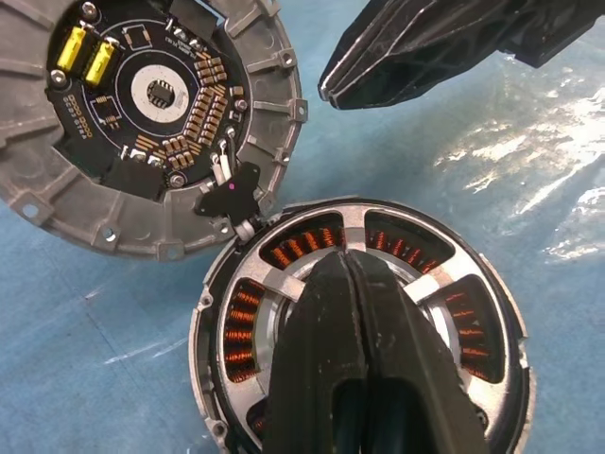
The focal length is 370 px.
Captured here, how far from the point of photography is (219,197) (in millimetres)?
111

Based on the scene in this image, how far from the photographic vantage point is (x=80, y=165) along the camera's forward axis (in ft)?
0.303

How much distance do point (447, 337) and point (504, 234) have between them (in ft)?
0.301

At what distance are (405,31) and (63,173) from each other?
94 millimetres

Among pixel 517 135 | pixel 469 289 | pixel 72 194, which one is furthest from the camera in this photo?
pixel 517 135

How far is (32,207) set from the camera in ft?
0.271

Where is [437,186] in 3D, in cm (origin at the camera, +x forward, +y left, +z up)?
(19.2, -6.8, 2.3)

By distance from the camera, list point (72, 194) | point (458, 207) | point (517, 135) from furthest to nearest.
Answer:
point (517, 135), point (458, 207), point (72, 194)

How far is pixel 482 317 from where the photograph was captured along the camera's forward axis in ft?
0.351

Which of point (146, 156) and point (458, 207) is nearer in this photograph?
point (146, 156)

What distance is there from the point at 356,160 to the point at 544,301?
4.26 inches

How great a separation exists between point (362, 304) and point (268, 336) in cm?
4.9

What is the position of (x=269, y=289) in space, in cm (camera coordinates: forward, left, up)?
(11.4, 1.1, -1.8)

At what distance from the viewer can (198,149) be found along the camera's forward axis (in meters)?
0.110

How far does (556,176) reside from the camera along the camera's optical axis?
7.94 inches

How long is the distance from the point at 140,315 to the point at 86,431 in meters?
0.040

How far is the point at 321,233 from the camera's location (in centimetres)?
12.3

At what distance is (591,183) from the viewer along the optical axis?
0.656 feet

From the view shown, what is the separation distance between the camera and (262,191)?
12.0 centimetres

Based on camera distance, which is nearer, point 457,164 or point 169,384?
point 169,384

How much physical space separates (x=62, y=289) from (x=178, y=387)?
62 millimetres

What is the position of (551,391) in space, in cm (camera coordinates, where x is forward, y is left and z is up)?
(13.5, -9.0, -5.9)

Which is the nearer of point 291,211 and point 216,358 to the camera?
point 216,358
